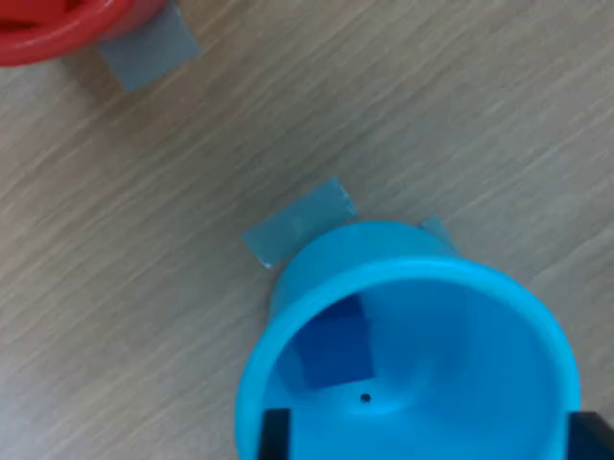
The surface at x=513, y=425 has a depth from the camera of 0.194 m.
The estimated depth of the surface at x=273, y=126 from the camera is 0.218 m.
Between the surface at x=541, y=364 and the surface at x=567, y=289, the one lying at greater depth is the surface at x=567, y=289.
From the lens, the surface at x=59, y=336 is about 0.237 m away.
